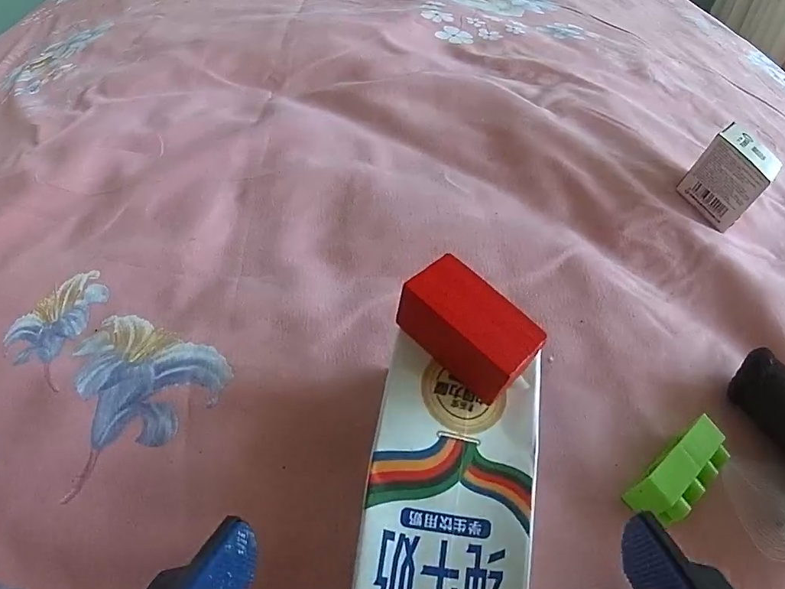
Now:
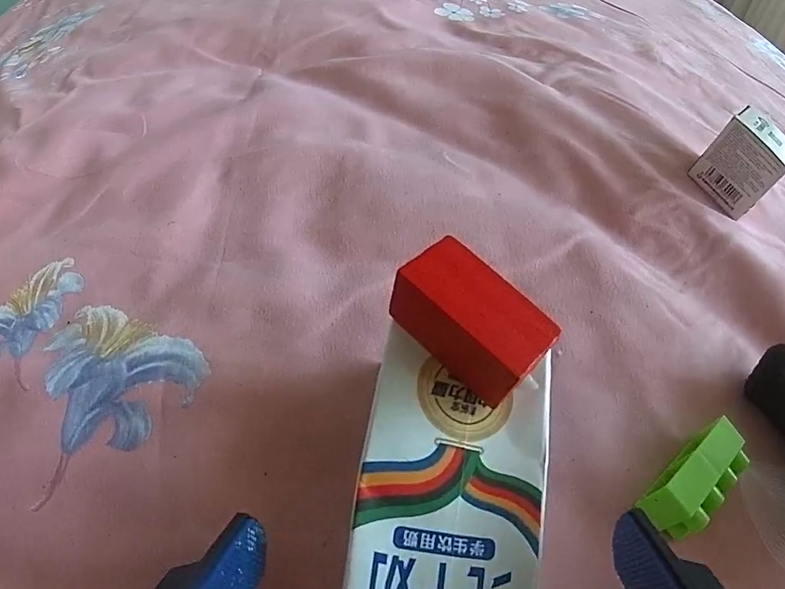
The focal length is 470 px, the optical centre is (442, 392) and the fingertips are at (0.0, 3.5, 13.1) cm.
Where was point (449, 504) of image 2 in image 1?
[449, 489]
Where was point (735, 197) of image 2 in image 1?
[721, 211]
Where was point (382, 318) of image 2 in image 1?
[389, 327]
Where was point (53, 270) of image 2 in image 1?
[79, 281]
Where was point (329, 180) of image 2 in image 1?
[338, 201]
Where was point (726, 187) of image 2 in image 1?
[712, 201]
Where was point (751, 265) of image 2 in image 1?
[737, 274]
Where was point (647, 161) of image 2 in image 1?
[637, 178]
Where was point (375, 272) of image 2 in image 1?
[382, 286]
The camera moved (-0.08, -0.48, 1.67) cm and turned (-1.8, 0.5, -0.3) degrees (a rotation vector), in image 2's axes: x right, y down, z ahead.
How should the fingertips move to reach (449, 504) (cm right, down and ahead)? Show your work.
Same point in image 1: (449, 489)
Lens distortion: small
With the camera's turn undone = (449, 489) rotated by (1.8, -0.5, 0.3) degrees = (444, 474)
Shift in y = 474 - 504 = -30 px
Pixels from centre = 474 - 392 = 82 px
Depth = (focal length × move down - pixels from centre × move ahead) / shift = (470 × (-0.48) - 82 × 1.67) / (-30) = (-225.6 - 136.94) / (-30) = -362.54 / (-30) = 12.1 cm
Right of the camera = (x - centre x) × depth / focal length = (449 - 442) × 12.1 / 470 = 0.2 cm
Down from the camera = (y - centre y) × depth / focal length = (504 - 392) × 12.1 / 470 = 2.9 cm
Offset = (right, down, depth) - fingertips = (0.2, 2.9, 12.1) - (0.0, 3.5, 13.1) = (0.2, -0.6, -1.0) cm
Between the fingers? yes
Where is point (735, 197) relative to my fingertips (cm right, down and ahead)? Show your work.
Same point in image 1: (721, 211)
Lens distortion: too large to triangulate
Depth by eye ≈ 22.3 cm
Right of the camera ≈ 17.5 cm
Down from the camera ≈ -11.6 cm
Offset = (right, down, depth) - fingertips = (17.5, -11.6, 22.3) - (0.0, 3.5, 13.1) = (17.5, -15.1, 9.2) cm
Between the fingers? no
